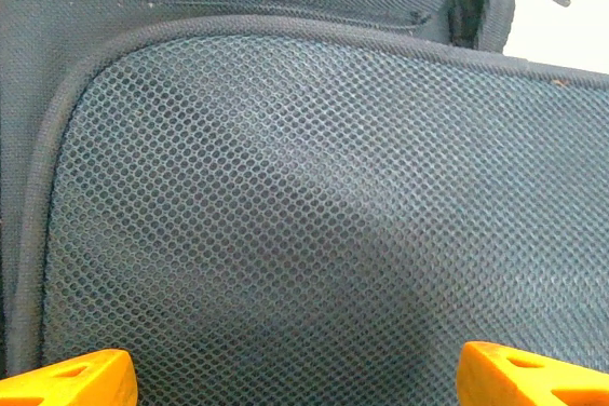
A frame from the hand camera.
**The gripper tips — how far from the pocket at (284, 208) (centimeters)? No need to be exact.**
~3 cm

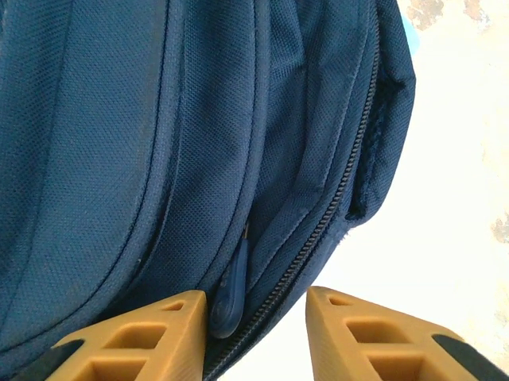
**The gripper tips — how far from the bag at (167, 126) (centimeters)? No need to be exact.**
~6 cm

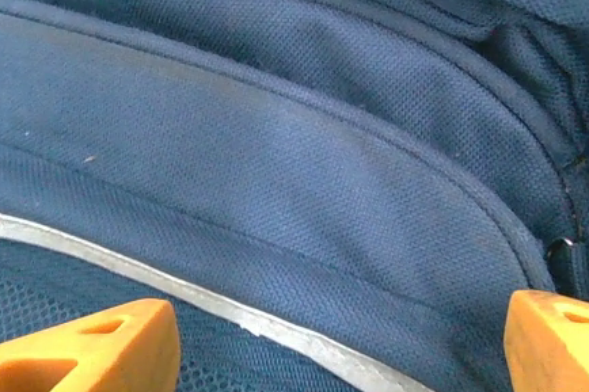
**The gripper tips — how far from the blue fabric at (330, 87) (centimeters)? No need to be exact.**
~5 cm

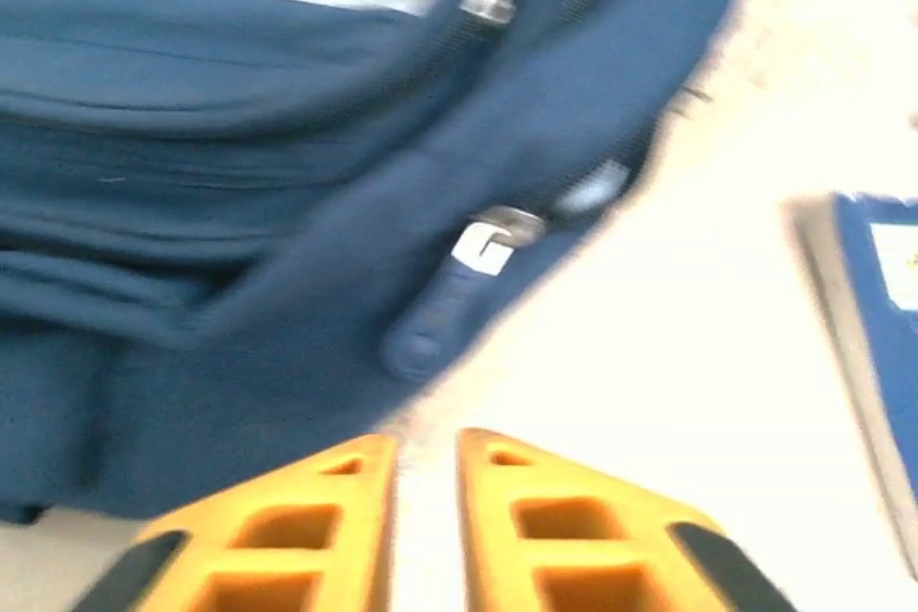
**The gripper tips — how far from the book at (861, 237) (centimeters)? No need to be exact.**
~21 cm

